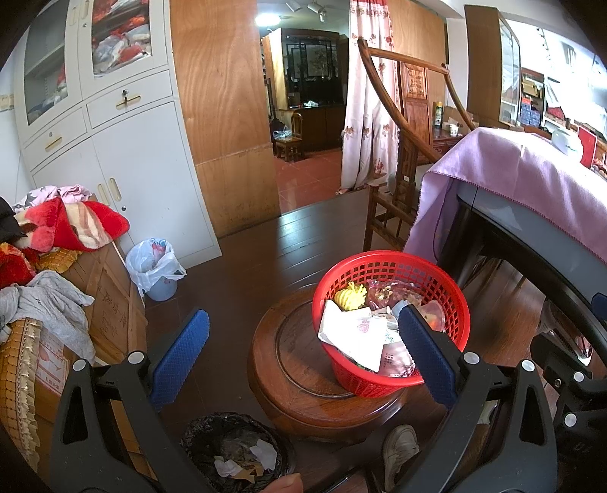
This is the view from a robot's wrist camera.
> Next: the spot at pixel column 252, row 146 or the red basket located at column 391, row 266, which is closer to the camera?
the red basket located at column 391, row 266
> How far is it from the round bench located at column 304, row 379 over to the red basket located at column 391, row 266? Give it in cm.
24.8 cm
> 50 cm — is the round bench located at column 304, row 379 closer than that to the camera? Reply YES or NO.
YES
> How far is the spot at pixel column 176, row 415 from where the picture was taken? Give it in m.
0.561 m
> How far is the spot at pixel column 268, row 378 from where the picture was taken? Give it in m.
0.369 m
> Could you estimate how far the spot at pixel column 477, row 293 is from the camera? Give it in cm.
90.7 cm
